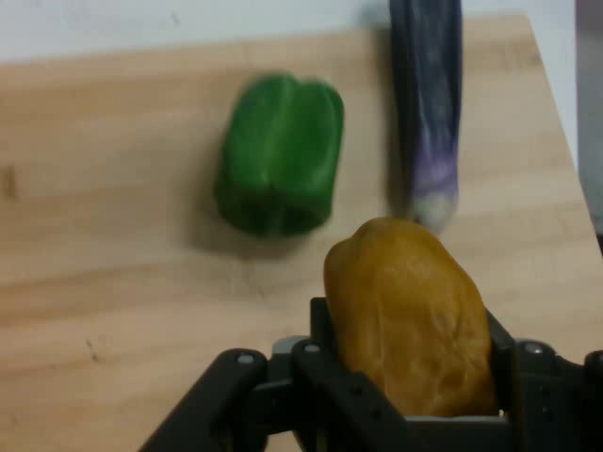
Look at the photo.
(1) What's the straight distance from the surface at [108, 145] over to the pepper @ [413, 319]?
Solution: 253 mm
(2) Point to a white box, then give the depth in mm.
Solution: not in this picture
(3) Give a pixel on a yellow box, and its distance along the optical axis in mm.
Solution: yellow box not visible
